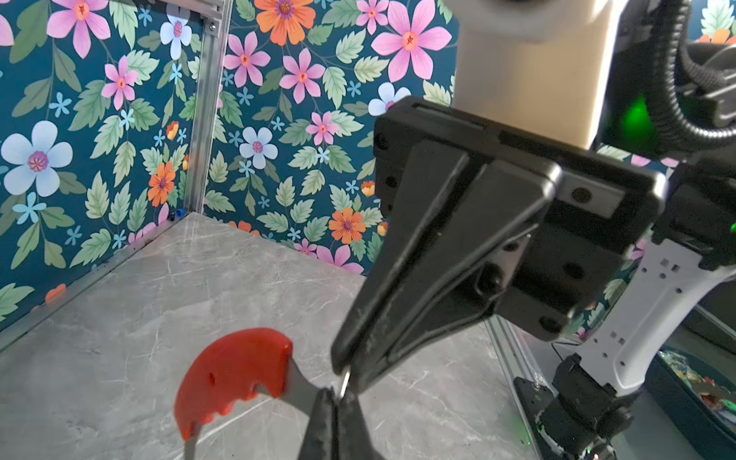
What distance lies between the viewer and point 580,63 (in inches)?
3.84

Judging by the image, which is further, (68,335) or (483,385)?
(483,385)

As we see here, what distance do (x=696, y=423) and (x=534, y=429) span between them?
34.3 centimetres

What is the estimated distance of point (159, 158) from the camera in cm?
58.3

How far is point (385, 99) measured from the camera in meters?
0.660

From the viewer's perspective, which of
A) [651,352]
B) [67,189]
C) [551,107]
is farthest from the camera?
[651,352]

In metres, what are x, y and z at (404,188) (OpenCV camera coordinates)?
(0.012, -0.014, 0.118)

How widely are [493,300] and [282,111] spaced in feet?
2.109

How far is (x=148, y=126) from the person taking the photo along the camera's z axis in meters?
0.526

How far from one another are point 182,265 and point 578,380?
64.4 cm

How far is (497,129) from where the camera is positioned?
12.6 cm

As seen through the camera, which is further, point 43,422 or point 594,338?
point 594,338

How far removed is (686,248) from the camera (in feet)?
1.310

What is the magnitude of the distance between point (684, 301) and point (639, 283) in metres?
0.044

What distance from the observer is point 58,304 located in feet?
1.373

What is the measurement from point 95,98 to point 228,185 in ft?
1.147

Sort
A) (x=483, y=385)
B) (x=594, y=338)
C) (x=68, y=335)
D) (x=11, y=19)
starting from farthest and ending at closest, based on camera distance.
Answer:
(x=483, y=385), (x=594, y=338), (x=68, y=335), (x=11, y=19)

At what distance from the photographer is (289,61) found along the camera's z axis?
0.636 m

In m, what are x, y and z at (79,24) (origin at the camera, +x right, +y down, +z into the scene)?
(-0.344, -0.230, 0.350)

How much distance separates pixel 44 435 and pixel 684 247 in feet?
2.292

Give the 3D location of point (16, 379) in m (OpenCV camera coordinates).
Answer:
(-0.381, 0.151, 0.321)

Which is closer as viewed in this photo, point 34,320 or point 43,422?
point 43,422

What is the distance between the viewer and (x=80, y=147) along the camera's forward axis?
405 millimetres
